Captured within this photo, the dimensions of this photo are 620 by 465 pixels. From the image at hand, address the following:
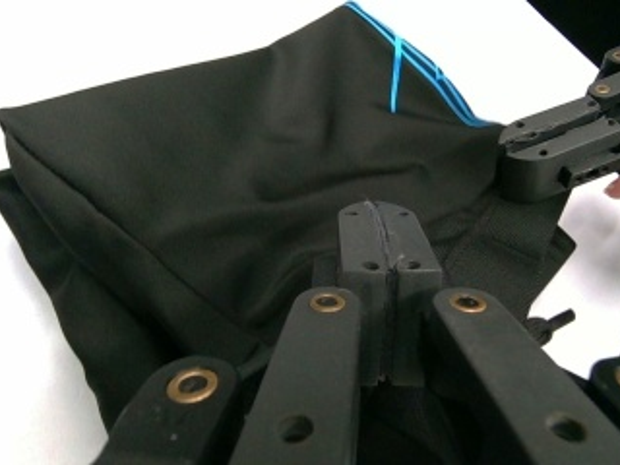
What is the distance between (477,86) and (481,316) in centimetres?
26.1

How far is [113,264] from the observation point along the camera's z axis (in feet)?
0.352

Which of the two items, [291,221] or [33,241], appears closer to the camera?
[33,241]

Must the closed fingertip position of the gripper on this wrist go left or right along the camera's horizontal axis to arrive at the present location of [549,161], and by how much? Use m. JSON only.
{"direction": "right", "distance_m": 0.065}

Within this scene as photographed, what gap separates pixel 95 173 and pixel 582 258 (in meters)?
0.254

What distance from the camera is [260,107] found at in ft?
0.567

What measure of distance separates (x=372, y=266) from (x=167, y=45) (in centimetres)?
16.4

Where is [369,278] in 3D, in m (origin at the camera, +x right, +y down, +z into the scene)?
(0.012, 0.009, 0.083)

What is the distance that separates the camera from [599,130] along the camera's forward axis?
0.458 ft

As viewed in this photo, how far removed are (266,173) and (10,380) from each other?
99 mm

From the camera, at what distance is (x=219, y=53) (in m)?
0.207

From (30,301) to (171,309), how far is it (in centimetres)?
4.6

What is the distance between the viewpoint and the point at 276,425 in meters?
0.050

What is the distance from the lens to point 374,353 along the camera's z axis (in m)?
0.088

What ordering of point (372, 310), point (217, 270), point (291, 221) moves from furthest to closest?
point (291, 221) > point (217, 270) > point (372, 310)

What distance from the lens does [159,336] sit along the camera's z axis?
0.112 meters

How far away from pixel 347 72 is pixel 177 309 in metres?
0.136

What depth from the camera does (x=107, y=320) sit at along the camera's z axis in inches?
4.17

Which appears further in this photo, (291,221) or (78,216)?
(291,221)

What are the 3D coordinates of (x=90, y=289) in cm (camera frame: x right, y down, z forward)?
(-5.4, 1.4, 10.8)

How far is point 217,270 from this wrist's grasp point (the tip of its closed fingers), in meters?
0.049

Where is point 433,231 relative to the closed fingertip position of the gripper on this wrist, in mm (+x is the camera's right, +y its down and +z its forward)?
(30, -8, 49)

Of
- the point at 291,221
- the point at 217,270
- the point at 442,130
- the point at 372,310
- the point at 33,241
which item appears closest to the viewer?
the point at 372,310

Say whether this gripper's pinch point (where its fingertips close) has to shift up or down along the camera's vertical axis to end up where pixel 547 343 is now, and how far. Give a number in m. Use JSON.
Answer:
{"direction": "down", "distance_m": 0.047}

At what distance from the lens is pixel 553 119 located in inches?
5.91

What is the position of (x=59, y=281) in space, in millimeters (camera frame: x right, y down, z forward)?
(-61, 12, 108)

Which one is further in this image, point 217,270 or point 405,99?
point 405,99
